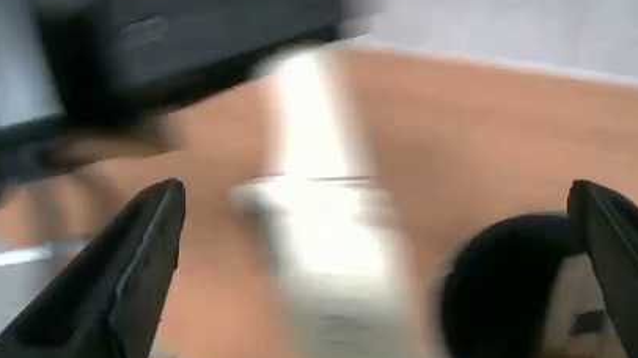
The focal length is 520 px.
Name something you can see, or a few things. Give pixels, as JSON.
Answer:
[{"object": "blurred knife", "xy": [344, 316]}, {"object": "holder", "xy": [447, 316]}]

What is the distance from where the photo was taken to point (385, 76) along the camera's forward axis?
0.856 meters

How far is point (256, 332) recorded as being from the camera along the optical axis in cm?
56.4

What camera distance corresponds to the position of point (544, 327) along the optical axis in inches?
10.92

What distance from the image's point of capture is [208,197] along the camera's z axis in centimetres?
77.2

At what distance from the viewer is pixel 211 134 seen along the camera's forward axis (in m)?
0.902

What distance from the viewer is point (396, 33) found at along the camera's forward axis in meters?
0.827

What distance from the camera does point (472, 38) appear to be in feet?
2.481

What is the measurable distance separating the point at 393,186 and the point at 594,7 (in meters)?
0.335

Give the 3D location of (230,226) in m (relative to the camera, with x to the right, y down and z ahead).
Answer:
(-0.122, 0.067, 0.711)

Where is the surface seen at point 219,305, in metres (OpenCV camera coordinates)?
(-0.118, 0.152, 0.608)

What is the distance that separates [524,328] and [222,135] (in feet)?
2.254

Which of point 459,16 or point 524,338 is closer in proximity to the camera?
point 524,338

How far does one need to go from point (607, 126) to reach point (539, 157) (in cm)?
10.3

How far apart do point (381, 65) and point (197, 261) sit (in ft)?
1.466

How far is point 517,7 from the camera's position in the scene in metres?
0.684

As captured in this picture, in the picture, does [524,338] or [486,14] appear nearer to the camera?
[524,338]

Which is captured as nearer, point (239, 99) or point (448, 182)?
point (448, 182)
